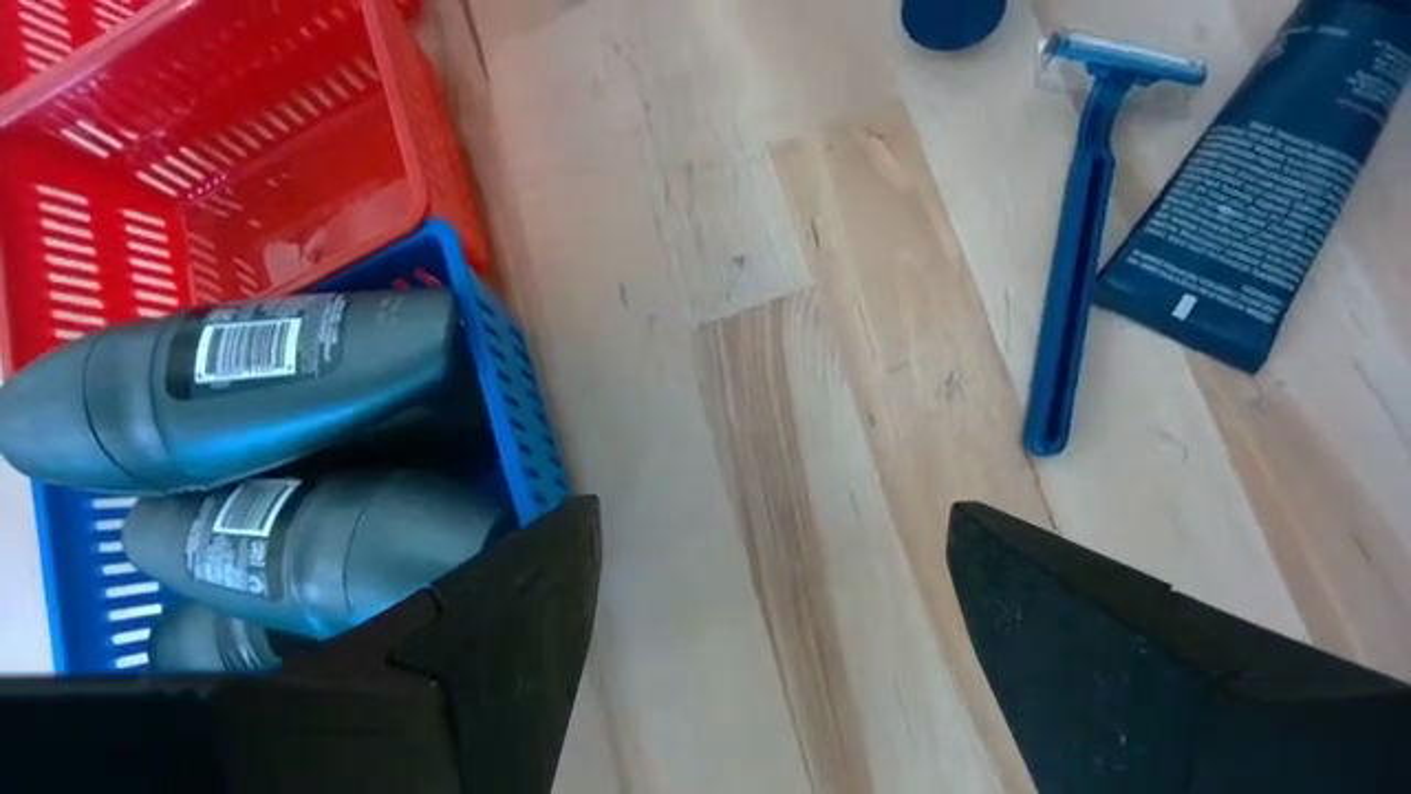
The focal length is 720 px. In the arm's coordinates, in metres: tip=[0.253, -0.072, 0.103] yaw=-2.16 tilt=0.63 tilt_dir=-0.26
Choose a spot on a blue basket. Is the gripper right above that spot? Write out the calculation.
Blue basket: at (104, 598)
Spot straight below the gripper: (831, 551)
Gap right in the picture ≈ -0.210 m
Gap up in the picture ≈ -0.013 m
Picture right, in the arm's axes = (cos(yaw), sin(yaw)) = (cos(-2.16), sin(-2.16)) = (-0.556, -0.831)
Picture up, in the arm's axes = (-sin(yaw), cos(yaw)) = (0.831, -0.556)
Move = gap right × picture right + gap up × picture up = -0.210 × (-0.556, -0.831) + (-0.013) × (0.831, -0.556) = (0.106, 0.182) m
Goal = tip + move = (0.253, -0.072) + (0.106, 0.182) = (0.359, 0.110) m
Length of the move = √(0.106² + 0.182²) = 0.211 m
Lined up (within 0.02 m)? 0.211 ≥ 0.02, so no
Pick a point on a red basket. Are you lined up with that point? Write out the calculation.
Red basket: at (228, 146)
Spot straight below the gripper: (831, 551)
Gap right in the picture ≈ -0.228 m
Gap up in the picture ≈ 0.159 m
Picture right, in the arm's axes = (cos(yaw), sin(yaw)) = (cos(-2.16), sin(-2.16)) = (-0.556, -0.831)
Picture up, in the arm's axes = (-sin(yaw), cos(yaw)) = (0.831, -0.556)
Move = gap right × picture right + gap up × picture up = -0.228 × (-0.556, -0.831) + 0.159 × (0.831, -0.556) = (0.259, 0.101) m
Goal = tip + move = (0.253, -0.072) + (0.259, 0.101) = (0.512, 0.029) m
Length of the move = √(0.259² + 0.101²) = 0.278 m
Lined up (within 0.02 m)? 0.278 ≥ 0.02, so no
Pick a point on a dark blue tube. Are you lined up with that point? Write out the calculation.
Dark blue tube: at (1207, 272)
Spot straight below the gripper: (831, 551)
Gap right in the picture ≈ 0.104 m
Gap up in the picture ≈ 0.072 m
Picture right, in the arm's axes = (cos(yaw), sin(yaw)) = (cos(-2.16), sin(-2.16)) = (-0.556, -0.831)
Picture up, in the arm's axes = (-sin(yaw), cos(yaw)) = (0.831, -0.556)
Move = gap right × picture right + gap up × picture up = 0.104 × (-0.556, -0.831) + 0.072 × (0.831, -0.556) = (0.002, -0.126) m
Goal = tip + move = (0.253, -0.072) + (0.002, -0.126) = (0.255, -0.198) m
Length of the move = √(0.002² + (-0.126)²) = 0.126 m
Lined up (within 0.02 m)? 0.126 ≥ 0.02, so no
